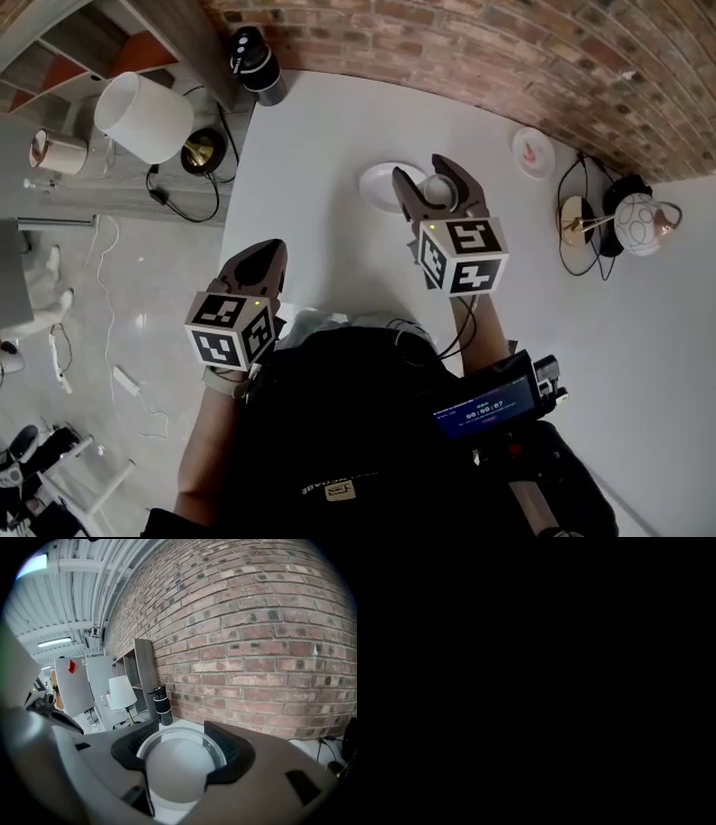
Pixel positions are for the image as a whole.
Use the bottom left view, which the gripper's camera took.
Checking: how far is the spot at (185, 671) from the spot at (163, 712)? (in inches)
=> 10.7 inches
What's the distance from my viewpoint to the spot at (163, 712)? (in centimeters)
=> 48.1 centimeters
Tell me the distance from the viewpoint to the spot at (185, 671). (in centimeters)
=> 45.6 centimeters
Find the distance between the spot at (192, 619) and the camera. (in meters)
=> 0.348 meters
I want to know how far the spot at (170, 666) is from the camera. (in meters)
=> 0.513 meters
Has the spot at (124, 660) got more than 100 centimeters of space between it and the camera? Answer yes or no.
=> no
